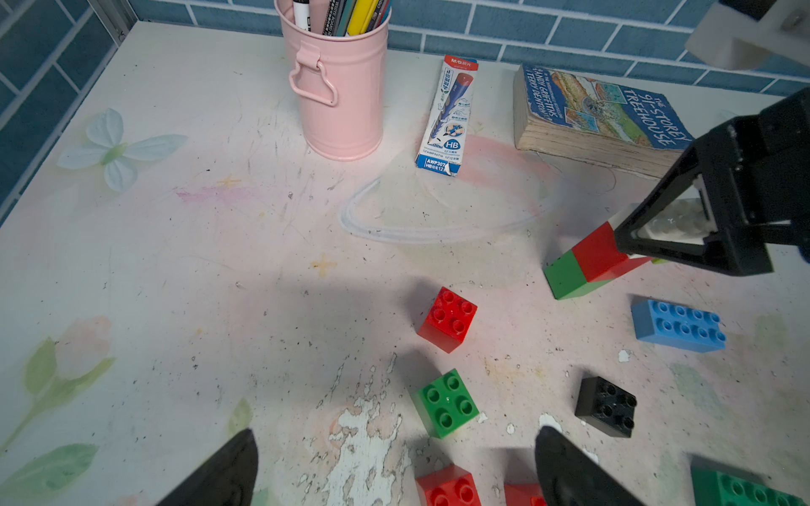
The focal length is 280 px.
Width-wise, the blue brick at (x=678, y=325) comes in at four centimetres.
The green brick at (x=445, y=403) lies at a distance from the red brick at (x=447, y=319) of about six centimetres.
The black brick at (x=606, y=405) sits twenty-two centimetres from the camera.
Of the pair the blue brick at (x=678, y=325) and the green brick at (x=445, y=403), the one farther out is the blue brick.
